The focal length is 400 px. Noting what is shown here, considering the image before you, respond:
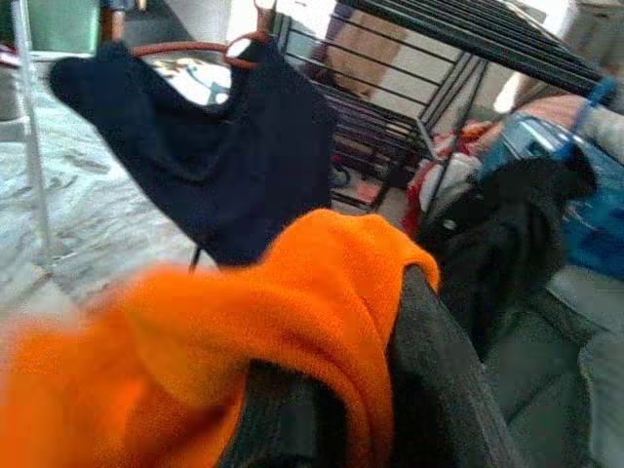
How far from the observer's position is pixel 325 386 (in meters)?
0.06

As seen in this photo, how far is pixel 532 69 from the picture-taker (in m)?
0.49

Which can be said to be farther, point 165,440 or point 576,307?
point 576,307

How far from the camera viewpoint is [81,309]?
935 mm

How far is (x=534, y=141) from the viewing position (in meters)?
0.89

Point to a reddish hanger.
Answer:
(196, 46)

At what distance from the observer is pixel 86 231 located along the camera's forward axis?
44.73 inches

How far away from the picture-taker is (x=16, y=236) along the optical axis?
104.8 centimetres

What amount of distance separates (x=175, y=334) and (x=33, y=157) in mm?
1025

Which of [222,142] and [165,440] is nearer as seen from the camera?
[165,440]

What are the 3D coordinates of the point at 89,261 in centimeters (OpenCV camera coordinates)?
(-58.8, 7.8, 105.1)

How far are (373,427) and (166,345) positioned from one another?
0.04 meters

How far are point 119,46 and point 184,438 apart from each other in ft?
1.21

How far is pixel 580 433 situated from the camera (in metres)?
0.53

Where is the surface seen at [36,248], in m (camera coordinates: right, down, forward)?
(-0.719, 0.041, 1.038)

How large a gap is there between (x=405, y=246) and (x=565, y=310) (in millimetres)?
714

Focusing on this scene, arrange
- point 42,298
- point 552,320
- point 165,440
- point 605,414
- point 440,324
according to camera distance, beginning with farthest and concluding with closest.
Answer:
point 42,298, point 552,320, point 605,414, point 165,440, point 440,324

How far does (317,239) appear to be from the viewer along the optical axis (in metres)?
0.07
